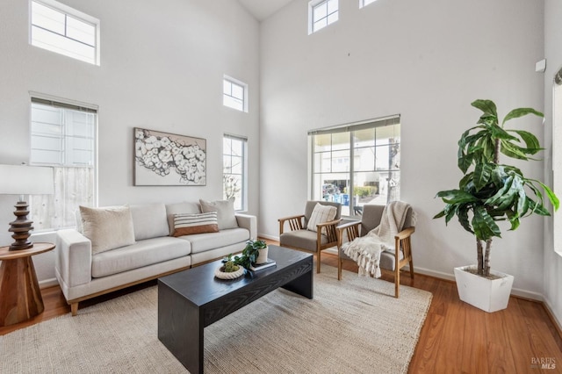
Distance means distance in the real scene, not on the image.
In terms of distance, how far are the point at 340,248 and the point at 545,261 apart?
1914 millimetres

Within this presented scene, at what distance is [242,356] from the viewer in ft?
5.33

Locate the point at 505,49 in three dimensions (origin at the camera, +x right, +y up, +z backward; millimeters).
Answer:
(2358, 1444, -2533)

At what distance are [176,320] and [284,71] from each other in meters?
4.39

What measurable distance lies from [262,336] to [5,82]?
3434 millimetres

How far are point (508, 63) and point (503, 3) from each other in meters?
0.65

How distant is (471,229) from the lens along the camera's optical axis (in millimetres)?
2270

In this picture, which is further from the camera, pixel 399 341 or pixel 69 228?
pixel 69 228

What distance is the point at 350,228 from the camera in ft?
10.2

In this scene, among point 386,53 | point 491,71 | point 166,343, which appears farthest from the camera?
point 386,53

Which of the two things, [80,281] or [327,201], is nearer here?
[80,281]

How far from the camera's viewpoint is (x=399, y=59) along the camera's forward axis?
323 centimetres

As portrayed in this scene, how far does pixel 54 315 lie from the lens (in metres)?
2.09

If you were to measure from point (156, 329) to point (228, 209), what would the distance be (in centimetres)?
204

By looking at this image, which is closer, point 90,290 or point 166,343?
point 166,343

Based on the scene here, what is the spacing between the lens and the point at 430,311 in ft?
7.19

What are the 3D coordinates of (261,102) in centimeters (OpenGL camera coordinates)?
(-41, 176, -501)

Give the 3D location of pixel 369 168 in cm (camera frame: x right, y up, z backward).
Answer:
(133, 28, -362)

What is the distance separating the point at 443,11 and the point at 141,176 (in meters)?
4.37

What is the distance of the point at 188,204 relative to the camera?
11.9ft

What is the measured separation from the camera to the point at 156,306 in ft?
7.35

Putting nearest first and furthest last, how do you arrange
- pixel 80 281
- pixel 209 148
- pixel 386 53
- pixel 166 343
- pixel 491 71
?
pixel 166 343, pixel 80 281, pixel 491 71, pixel 386 53, pixel 209 148

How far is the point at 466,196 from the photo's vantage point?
6.95ft
